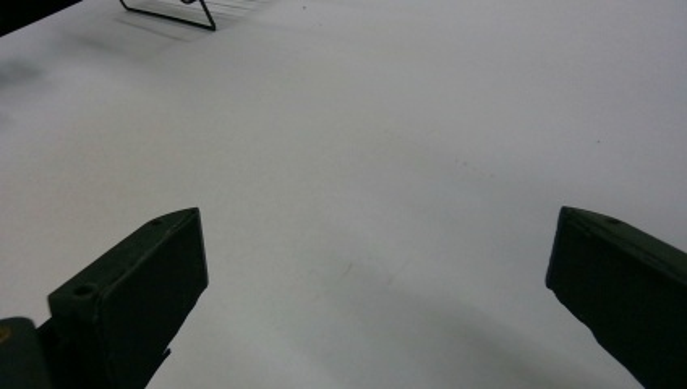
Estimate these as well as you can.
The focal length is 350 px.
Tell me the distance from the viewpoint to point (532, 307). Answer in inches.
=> around 5.3 inches
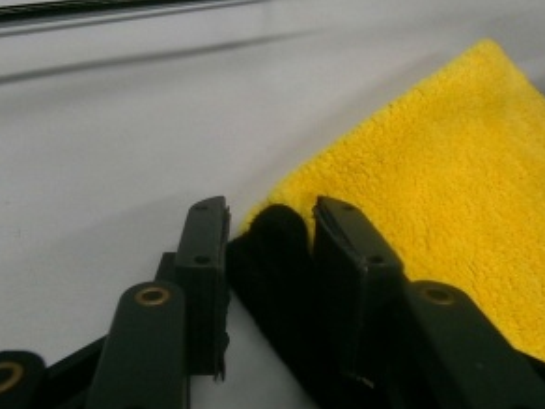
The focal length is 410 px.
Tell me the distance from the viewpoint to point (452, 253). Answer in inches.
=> around 4.5 inches
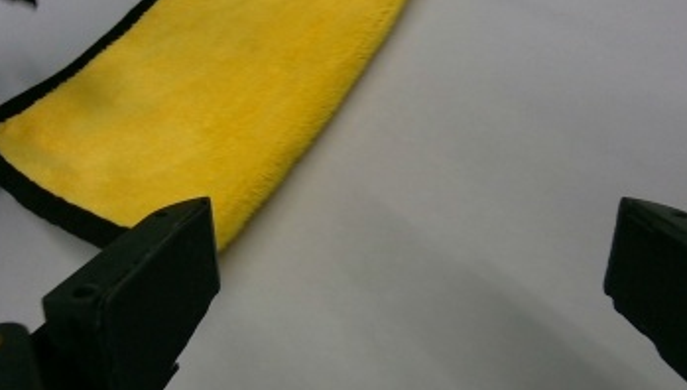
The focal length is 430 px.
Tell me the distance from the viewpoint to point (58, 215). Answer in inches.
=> around 7.7 inches
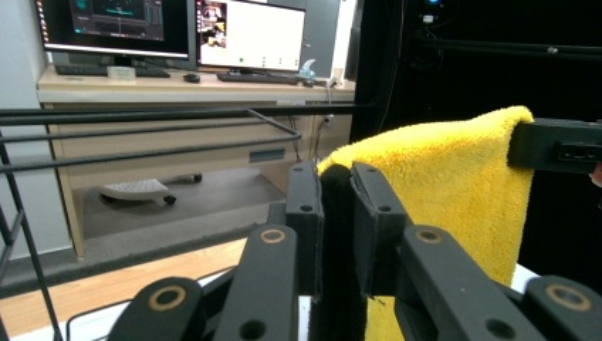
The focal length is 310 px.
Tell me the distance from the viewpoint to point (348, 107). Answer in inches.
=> around 56.3 inches
